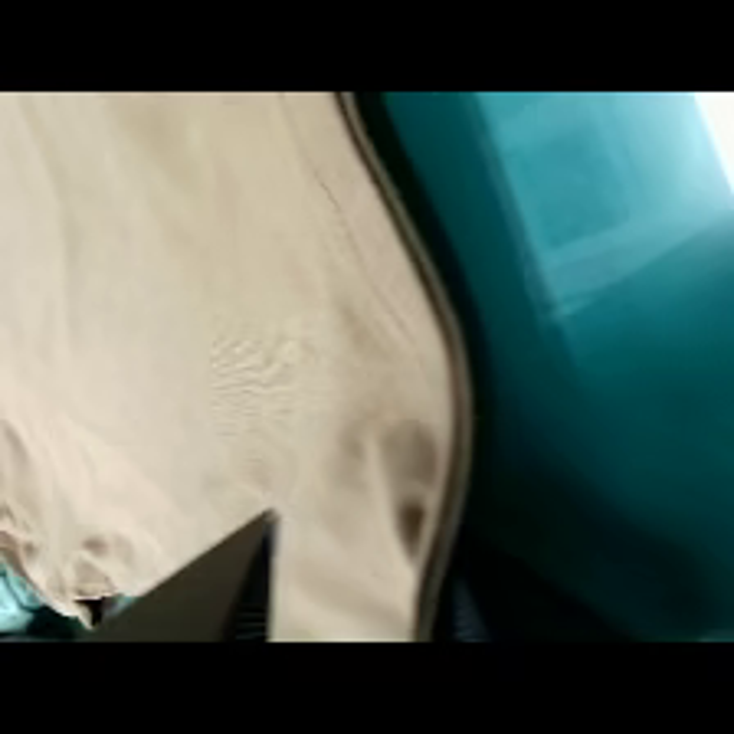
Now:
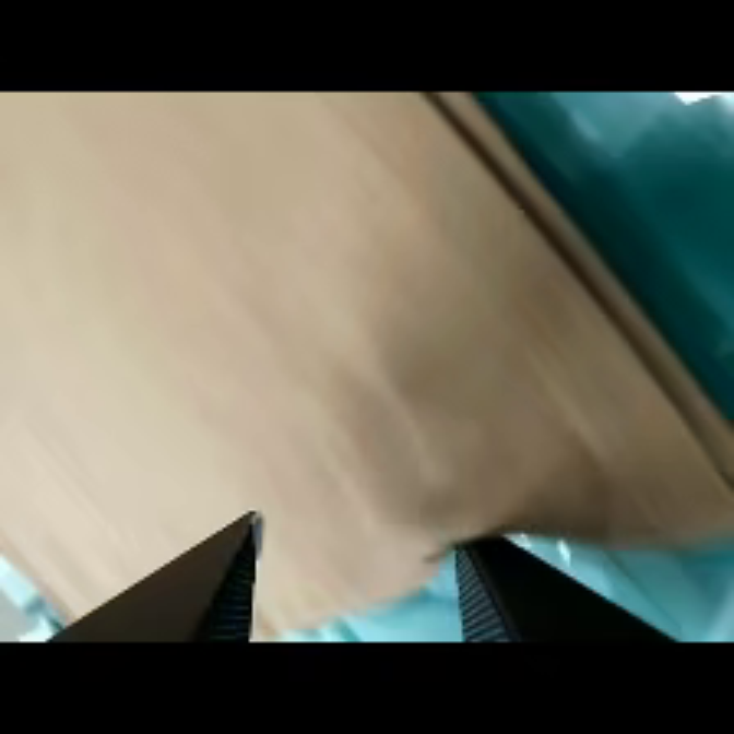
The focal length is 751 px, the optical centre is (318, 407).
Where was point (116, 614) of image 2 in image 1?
on the gripper
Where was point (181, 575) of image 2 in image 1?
on the gripper
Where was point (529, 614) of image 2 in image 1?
on the gripper
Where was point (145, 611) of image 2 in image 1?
on the gripper
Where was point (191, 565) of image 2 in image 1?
on the gripper
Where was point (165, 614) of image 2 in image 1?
on the gripper
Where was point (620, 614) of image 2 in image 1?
on the gripper
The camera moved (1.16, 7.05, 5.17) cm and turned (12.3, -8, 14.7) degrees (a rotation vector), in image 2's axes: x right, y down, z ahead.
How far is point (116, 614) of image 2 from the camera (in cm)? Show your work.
Same point in image 1: it moves with the camera, so can't triangulate
Depth ≈ 13.6 cm
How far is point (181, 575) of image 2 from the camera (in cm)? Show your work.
Same point in image 1: it moves with the camera, so can't triangulate
Depth ≈ 15.3 cm
